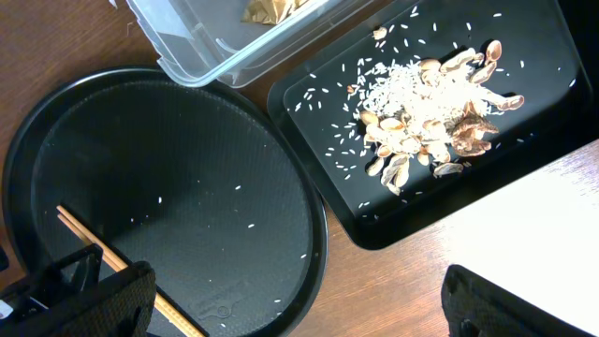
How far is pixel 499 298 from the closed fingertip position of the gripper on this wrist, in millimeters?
54

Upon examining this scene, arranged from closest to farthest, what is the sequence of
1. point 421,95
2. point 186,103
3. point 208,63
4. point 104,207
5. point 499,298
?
point 499,298 → point 208,63 → point 421,95 → point 186,103 → point 104,207

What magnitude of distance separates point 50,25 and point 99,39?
0.05 m

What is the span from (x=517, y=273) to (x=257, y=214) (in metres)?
0.29

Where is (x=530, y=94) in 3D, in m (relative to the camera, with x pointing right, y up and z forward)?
(0.218, 0.069, 0.281)

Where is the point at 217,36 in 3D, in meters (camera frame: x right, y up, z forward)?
(-0.075, 0.125, 0.287)

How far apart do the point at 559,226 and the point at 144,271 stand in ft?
1.29

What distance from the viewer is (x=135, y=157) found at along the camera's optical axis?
0.33 meters

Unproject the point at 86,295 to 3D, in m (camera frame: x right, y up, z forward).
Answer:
(-0.049, -0.030, 0.070)

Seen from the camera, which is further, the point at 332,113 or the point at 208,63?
the point at 332,113

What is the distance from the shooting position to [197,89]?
0.30 m

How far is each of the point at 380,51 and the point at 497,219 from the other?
215 millimetres

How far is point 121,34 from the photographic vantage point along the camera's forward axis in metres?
0.30

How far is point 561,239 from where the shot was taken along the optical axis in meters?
0.32

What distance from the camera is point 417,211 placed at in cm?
31.0

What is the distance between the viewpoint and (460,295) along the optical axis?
0.09 meters

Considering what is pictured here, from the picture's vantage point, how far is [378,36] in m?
0.28

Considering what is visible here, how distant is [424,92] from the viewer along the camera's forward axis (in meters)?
0.28

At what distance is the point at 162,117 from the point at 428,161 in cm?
27.5

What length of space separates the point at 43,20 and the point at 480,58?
1.395ft

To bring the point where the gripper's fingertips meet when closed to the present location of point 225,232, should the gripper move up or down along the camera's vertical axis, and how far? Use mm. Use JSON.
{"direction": "down", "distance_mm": 38}

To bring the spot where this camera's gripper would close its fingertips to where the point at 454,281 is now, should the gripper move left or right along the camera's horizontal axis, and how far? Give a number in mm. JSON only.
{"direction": "right", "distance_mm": 46}

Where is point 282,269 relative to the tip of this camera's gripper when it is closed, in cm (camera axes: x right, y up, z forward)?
(-1.6, -8.2, 25.4)

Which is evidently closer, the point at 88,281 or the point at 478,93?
the point at 478,93

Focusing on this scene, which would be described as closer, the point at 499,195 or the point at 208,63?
the point at 208,63

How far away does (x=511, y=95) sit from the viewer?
283mm

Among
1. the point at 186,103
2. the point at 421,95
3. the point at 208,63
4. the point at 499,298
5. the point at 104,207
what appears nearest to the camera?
the point at 499,298
